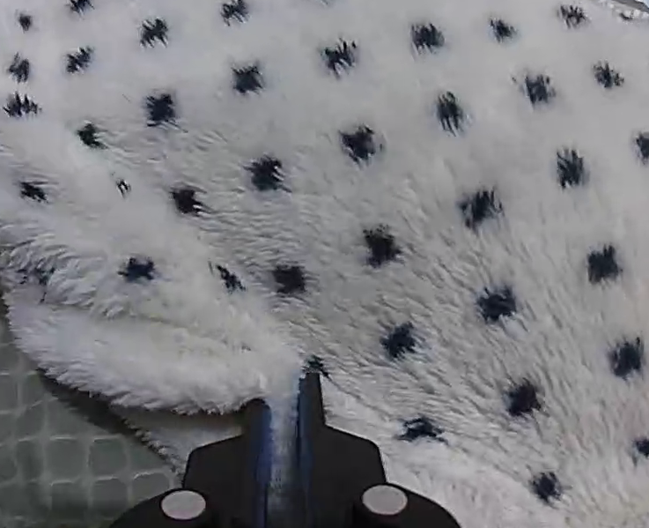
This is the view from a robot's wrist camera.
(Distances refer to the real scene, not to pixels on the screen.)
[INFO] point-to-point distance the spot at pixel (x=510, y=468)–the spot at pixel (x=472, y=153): 7.7 cm
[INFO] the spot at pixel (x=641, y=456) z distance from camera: 10.9 cm
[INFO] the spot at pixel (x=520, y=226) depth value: 12.8 cm
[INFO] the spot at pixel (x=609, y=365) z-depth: 11.7 cm
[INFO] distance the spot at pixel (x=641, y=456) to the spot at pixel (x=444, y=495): 5.1 cm
